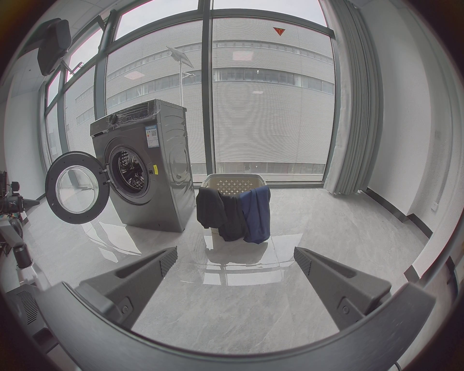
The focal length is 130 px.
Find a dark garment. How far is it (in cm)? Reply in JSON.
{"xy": [218, 210], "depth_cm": 64.9}
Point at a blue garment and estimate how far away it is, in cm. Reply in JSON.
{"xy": [255, 200], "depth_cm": 64.6}
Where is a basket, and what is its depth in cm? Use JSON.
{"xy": [231, 184], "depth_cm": 92.2}
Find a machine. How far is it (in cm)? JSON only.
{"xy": [144, 137], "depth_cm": 53.6}
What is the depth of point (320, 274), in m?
0.064
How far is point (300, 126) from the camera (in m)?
1.219
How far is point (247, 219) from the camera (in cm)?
68.4
